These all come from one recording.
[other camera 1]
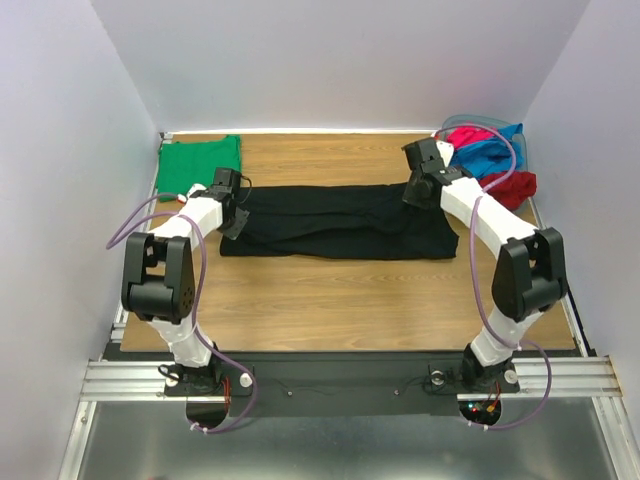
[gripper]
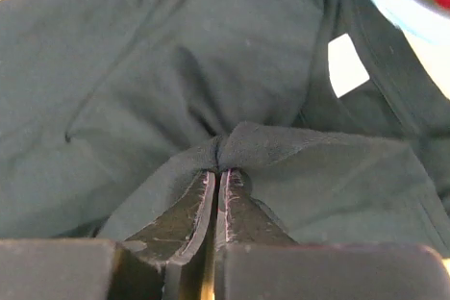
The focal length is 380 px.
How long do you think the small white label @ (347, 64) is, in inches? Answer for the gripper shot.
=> 1.3
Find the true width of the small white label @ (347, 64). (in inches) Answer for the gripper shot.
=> 0.8
